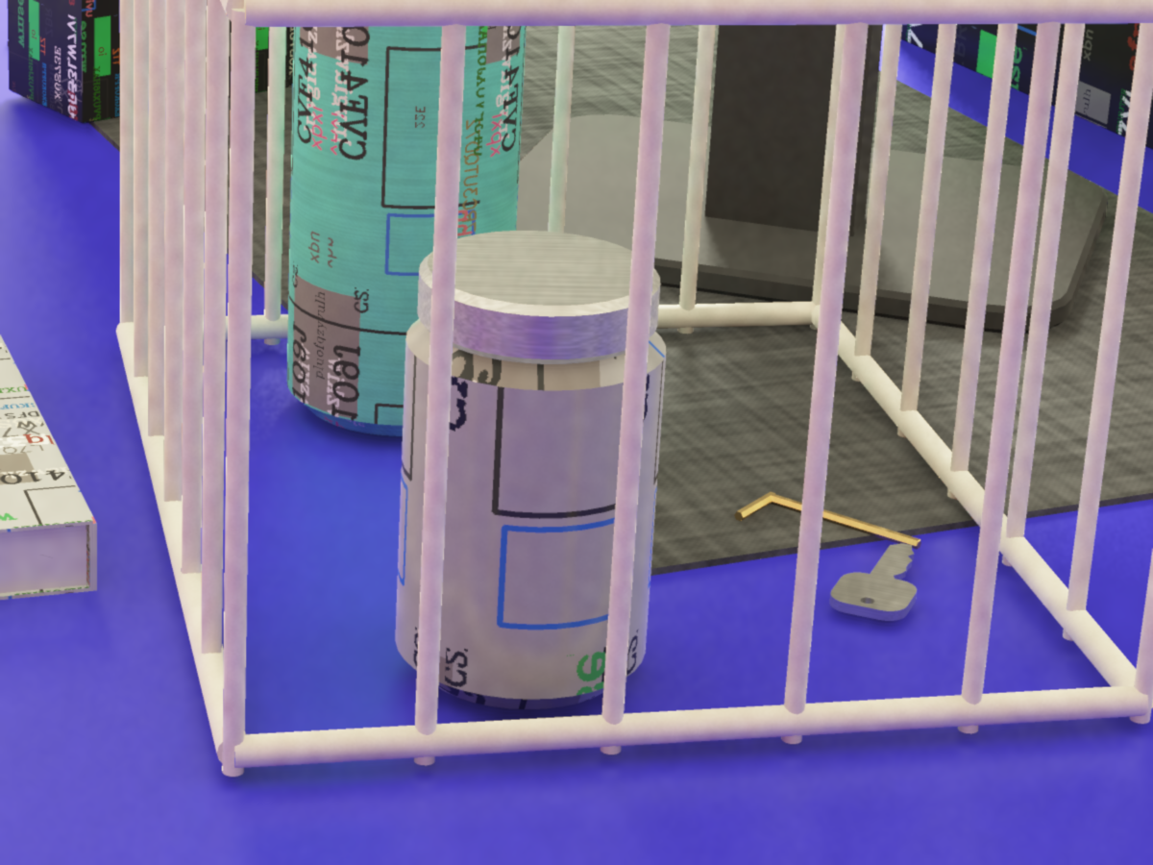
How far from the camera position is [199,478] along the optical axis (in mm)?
814

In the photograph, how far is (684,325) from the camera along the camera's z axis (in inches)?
40.86

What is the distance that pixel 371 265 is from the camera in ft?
3.007

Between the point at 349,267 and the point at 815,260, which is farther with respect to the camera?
the point at 815,260

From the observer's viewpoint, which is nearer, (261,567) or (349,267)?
(261,567)

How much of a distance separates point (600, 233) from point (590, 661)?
1.155ft

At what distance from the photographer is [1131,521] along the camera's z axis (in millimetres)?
919

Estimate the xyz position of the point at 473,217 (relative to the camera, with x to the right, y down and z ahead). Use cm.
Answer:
(-3.1, -6.4, 91.8)

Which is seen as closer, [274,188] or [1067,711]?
[1067,711]

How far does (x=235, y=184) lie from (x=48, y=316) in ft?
1.177

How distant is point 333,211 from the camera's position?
916mm

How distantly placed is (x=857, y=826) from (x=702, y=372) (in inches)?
11.52

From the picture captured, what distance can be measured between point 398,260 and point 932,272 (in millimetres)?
244

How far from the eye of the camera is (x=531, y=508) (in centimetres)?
75.3

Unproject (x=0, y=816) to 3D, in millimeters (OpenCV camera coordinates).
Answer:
(-134, 90, 721)

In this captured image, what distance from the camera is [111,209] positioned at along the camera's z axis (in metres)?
1.136

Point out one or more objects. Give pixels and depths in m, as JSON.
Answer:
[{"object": "jar", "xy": [528, 468], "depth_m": 0.749}, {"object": "key", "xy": [878, 588], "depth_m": 0.852}]

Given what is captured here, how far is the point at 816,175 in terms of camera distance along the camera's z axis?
43.68 inches
